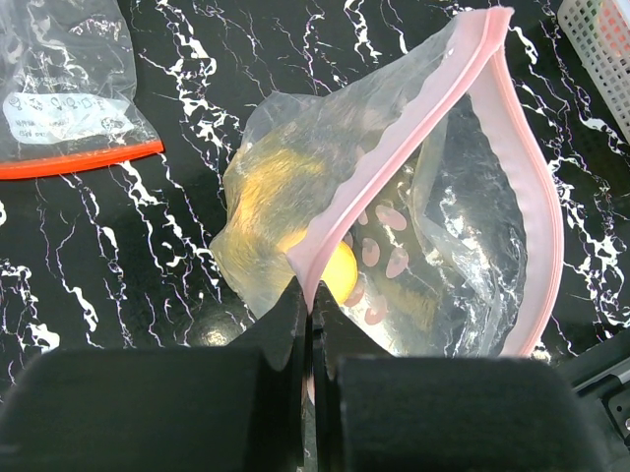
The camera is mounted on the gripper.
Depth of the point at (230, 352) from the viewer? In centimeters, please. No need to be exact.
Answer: Somewhere near 4 centimeters.
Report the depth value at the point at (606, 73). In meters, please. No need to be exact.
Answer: Somewhere near 0.44 meters.
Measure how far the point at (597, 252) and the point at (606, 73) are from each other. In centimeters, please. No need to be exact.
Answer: roughly 21 centimeters
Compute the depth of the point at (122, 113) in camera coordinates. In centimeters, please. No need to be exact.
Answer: It's roughly 43 centimeters from the lens.
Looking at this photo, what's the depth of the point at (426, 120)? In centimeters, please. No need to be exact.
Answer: Its depth is about 8 centimeters.
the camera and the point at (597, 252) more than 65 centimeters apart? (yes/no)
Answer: no
